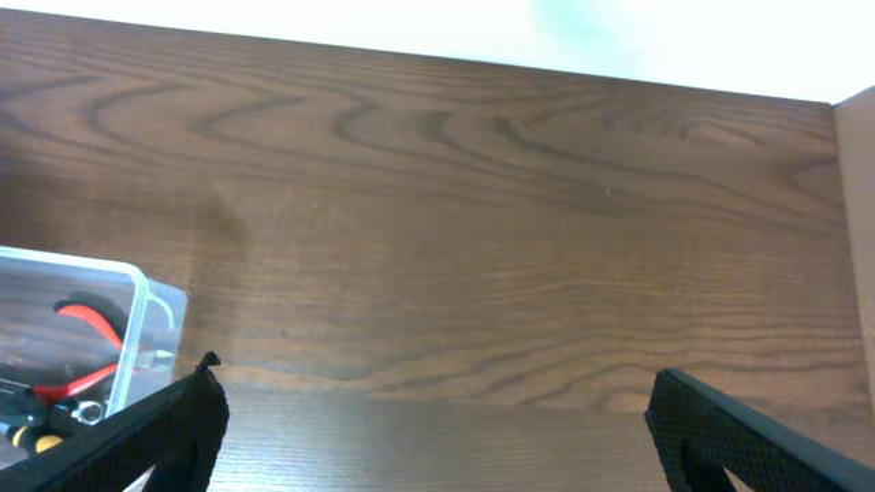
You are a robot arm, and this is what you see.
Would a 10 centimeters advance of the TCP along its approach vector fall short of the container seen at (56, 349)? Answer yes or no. yes
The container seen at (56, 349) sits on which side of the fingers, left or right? left
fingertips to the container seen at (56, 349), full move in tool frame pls left 33.5 centimeters, then down 17.5 centimeters, then forward 24.1 centimeters
